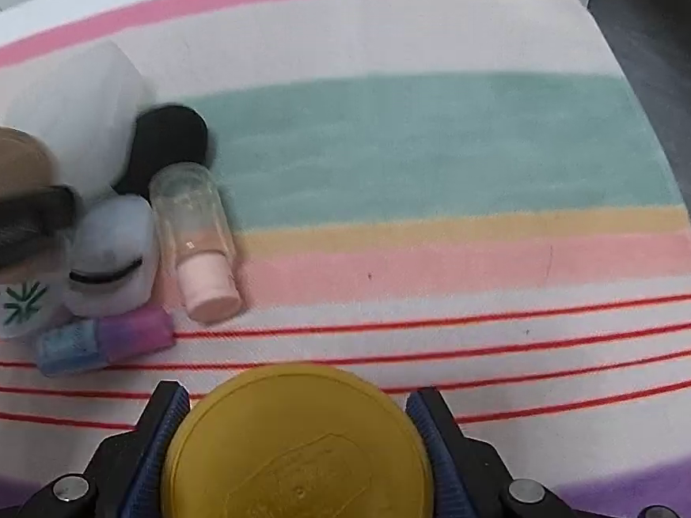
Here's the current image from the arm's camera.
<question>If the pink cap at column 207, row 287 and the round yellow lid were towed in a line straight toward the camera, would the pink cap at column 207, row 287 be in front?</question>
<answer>no</answer>
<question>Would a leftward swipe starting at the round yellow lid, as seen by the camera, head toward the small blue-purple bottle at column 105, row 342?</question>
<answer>yes</answer>
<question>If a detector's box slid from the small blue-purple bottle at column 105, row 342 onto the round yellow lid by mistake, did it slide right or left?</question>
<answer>right</answer>
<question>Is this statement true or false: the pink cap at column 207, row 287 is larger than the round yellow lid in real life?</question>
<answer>false</answer>
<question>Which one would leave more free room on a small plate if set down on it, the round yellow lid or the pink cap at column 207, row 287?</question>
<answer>the pink cap</answer>
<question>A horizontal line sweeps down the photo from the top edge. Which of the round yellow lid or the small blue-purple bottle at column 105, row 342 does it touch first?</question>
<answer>the small blue-purple bottle</answer>
